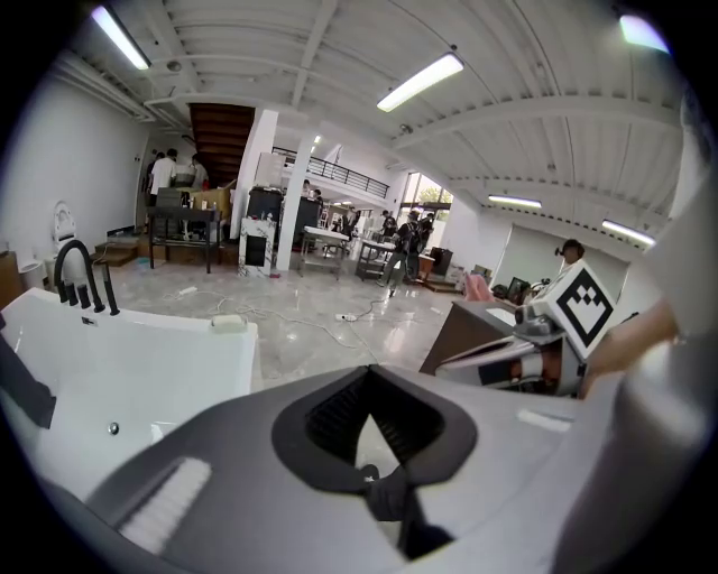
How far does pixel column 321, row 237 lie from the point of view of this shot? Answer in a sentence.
Pixel column 321, row 237 sits about 2.69 meters away.
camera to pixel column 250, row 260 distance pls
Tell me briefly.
Roughly 2.05 meters.
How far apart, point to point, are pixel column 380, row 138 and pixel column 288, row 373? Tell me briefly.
3.73 meters or so.
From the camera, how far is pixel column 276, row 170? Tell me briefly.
3.01 meters, roughly.
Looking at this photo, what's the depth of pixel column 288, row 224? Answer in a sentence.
I'd say 2.47 meters.
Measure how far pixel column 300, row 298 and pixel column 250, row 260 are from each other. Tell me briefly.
Best guess: 0.93 meters.
